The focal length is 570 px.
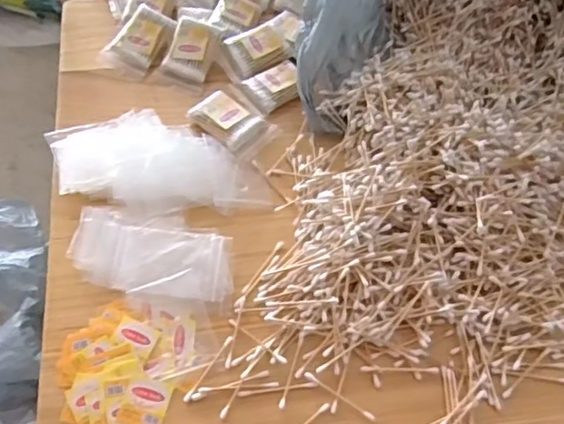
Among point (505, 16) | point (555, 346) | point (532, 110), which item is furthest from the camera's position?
point (505, 16)

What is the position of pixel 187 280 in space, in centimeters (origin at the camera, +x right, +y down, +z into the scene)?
(-8.8, 6.4, 52.4)

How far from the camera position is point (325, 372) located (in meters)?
0.49

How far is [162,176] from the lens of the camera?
0.56 meters

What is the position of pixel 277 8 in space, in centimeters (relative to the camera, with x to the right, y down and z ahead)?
(-0.7, -26.3, 76.1)

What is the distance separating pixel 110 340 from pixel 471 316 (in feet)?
1.07

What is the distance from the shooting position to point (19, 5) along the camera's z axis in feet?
4.67

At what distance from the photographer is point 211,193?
57.9cm

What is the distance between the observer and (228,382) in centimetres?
48.5

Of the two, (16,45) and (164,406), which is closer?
(164,406)

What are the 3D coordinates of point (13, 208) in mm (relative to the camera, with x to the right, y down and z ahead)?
(-447, -4, 936)

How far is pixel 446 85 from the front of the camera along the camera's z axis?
655 mm

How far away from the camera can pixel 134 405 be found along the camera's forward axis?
46.7 centimetres

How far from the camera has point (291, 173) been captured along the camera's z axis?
2.048 feet

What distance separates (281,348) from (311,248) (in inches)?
3.98

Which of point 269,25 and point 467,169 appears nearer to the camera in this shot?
point 467,169

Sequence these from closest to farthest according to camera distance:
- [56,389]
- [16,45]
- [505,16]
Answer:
[56,389]
[505,16]
[16,45]

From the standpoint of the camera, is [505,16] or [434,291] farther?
[505,16]

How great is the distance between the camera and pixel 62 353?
19.31 inches

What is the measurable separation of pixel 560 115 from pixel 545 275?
21.3 centimetres

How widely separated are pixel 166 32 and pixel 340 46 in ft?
0.69

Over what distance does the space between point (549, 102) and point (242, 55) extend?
1.184ft

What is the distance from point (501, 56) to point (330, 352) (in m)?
0.43
